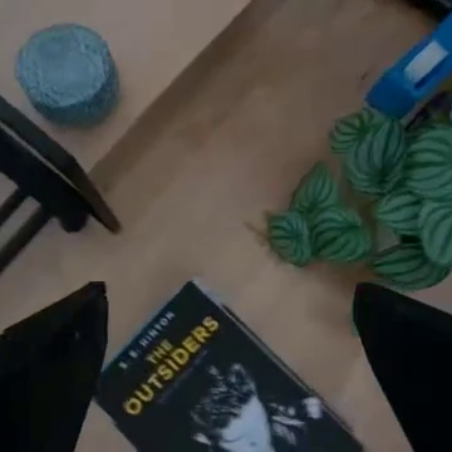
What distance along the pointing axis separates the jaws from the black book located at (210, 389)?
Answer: 0.198 metres
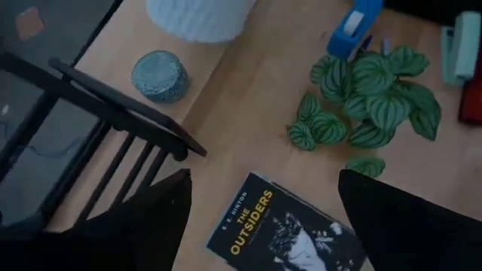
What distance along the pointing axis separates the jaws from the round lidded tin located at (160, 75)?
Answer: 0.199 metres
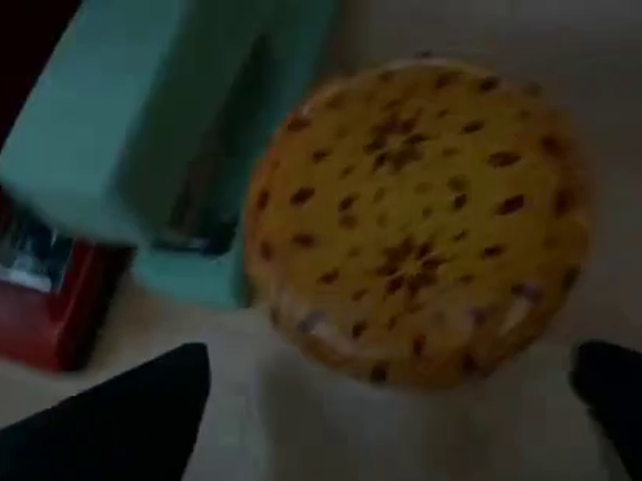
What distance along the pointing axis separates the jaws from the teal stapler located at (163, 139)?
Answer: 0.006 metres
